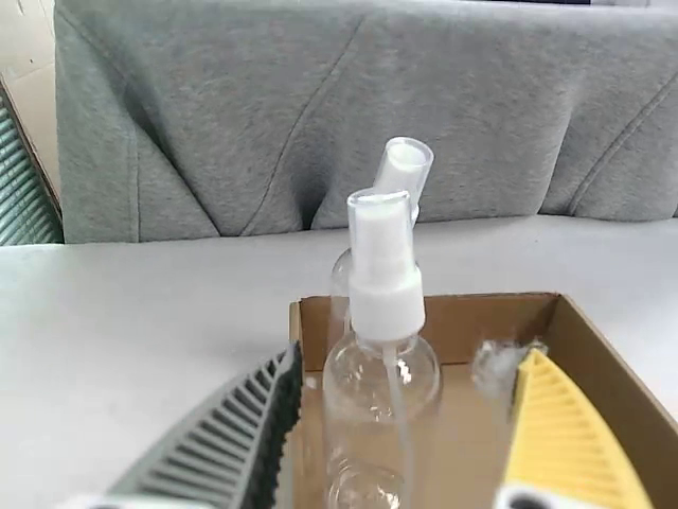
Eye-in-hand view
From the viewpoint of this photo, the point at <655, 211> is 19.5 inches away.
Depth comparison of the point at <482, 476> and the point at <502, 273>: the farther is the point at <502, 273>.
From the viewpoint of this photo, the point at <249, 37> is 14.1 inches away.
Relative to the camera, the point at <626, 51> sits at a depth of 15.1 inches.
Looking at the point at <322, 72> and the point at <246, 194>, the one further back is the point at <246, 194>.
